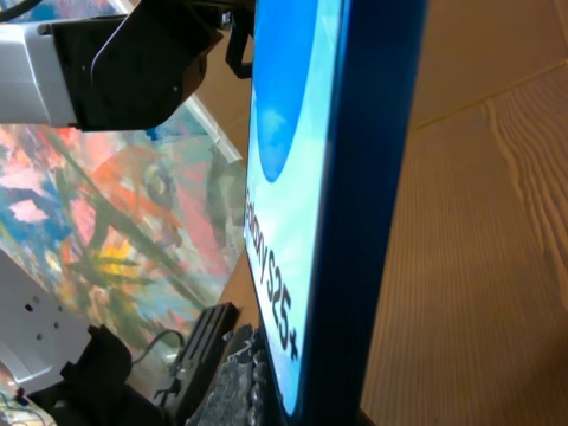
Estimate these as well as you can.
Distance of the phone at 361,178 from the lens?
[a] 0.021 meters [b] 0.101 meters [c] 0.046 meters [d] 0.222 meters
[c]

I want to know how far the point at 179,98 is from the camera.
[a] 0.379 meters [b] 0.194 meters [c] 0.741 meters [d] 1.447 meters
[b]

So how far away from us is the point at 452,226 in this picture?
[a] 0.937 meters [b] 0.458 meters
[b]

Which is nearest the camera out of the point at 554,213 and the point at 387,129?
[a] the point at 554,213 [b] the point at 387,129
[b]

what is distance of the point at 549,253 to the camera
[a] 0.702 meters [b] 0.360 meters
[b]

